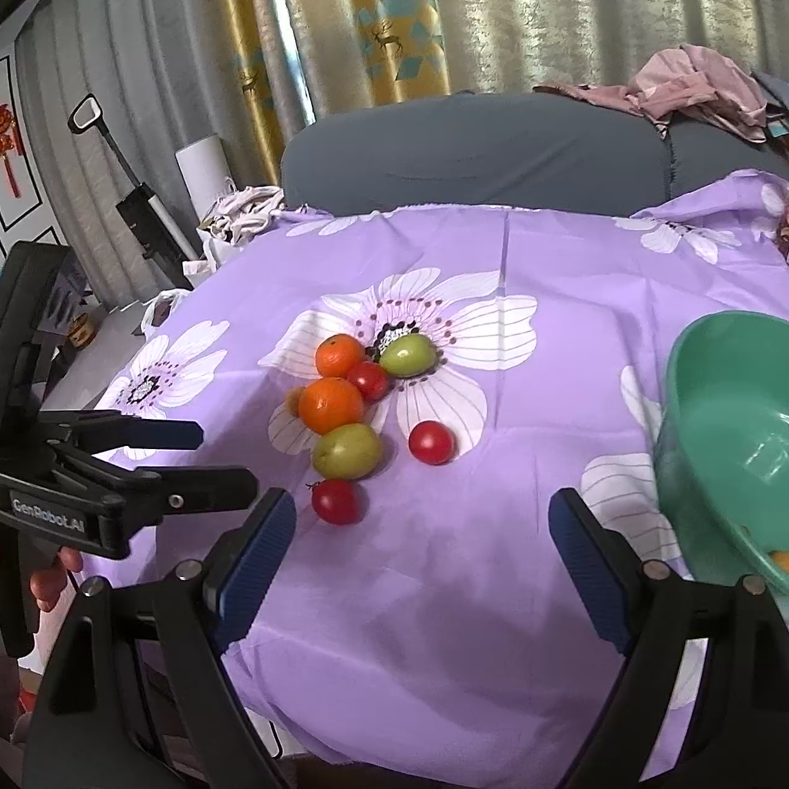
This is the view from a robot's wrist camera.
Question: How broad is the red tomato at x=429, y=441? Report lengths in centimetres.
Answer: ~2.9 centimetres

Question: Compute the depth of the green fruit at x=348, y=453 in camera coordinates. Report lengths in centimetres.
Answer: ~22.8 centimetres

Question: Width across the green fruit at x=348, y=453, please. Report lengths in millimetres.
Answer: ~46 millimetres

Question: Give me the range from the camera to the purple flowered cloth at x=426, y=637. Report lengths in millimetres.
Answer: ~146 millimetres

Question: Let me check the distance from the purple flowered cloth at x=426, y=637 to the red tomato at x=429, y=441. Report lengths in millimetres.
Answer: ~121 millimetres

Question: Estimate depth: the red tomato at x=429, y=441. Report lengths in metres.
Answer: ~0.236 metres

